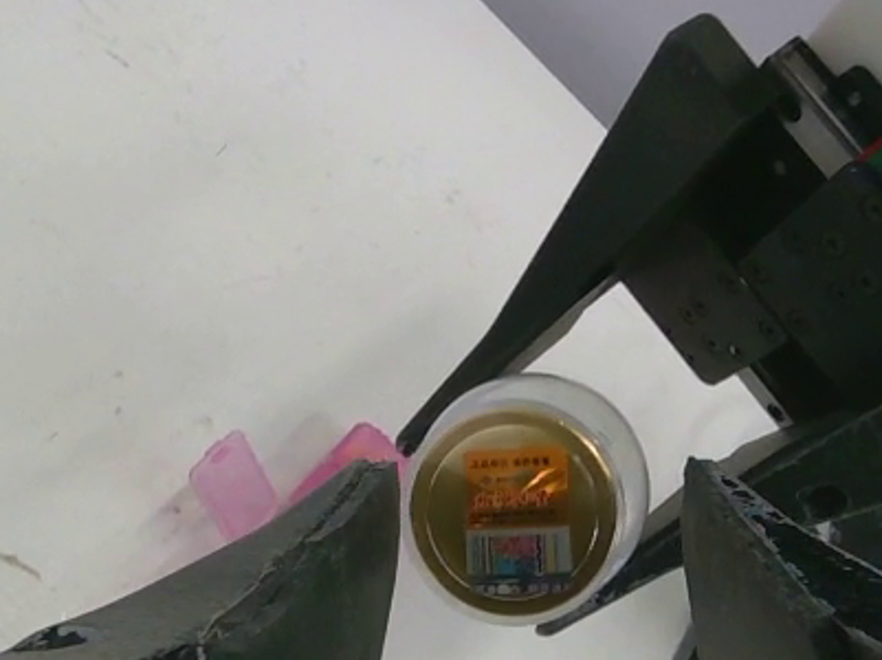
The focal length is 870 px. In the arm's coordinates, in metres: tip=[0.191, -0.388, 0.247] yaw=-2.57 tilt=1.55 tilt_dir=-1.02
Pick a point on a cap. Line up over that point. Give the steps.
Cap: pixel (524, 502)
Where the gripper would land: (538, 478)
Error right in the picture ≈ -0.001 m
Error up in the picture ≈ -0.004 m
Picture right, in the arm's axes = (cos(yaw), sin(yaw)) = (cos(-2.57), sin(-2.57)) = (-0.841, -0.541)
Picture up, in the arm's axes = (-sin(yaw), cos(yaw)) = (0.541, -0.841)
Move = error right · picture right + error up · picture up = -0.001 · (-0.841, -0.541) + (-0.004) · (0.541, -0.841) = (-0.001, 0.004) m
Target = tip + move = (0.191, -0.388) + (-0.001, 0.004) = (0.190, -0.384) m
Distance to move = √((-0.001)² + 0.004²) = 0.004 m
Lined up before moving (within 0.02 m)? 0.004 < 0.02, so yes
